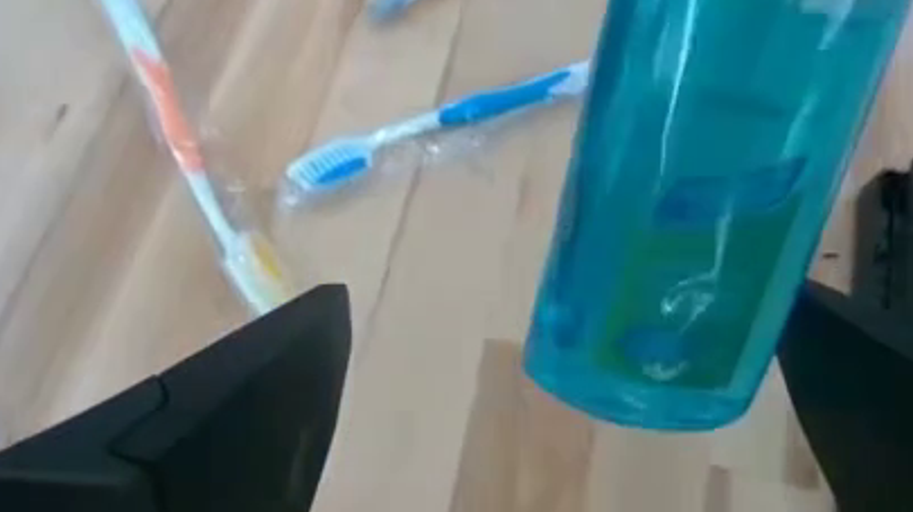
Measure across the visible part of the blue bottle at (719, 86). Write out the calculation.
Real size ≈ 3.3 cm
Edge pixels: (598, 46), (856, 132)
Size in the image = sqrt((856 - 598)^2 + (132 - 46)^2) = 272 px
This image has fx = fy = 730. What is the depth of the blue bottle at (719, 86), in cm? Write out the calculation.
Distance from the camera = focal length * real size / size in the image = 730 * 3.3 / 272 = 8.9 cm
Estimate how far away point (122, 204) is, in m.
0.270
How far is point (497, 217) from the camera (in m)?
0.295
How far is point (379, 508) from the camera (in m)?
0.241
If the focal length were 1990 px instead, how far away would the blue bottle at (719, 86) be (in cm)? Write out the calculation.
Distance from the camera = focal length * real size / size in the image = 1990 * 3.3 / 272 = 24.1 cm
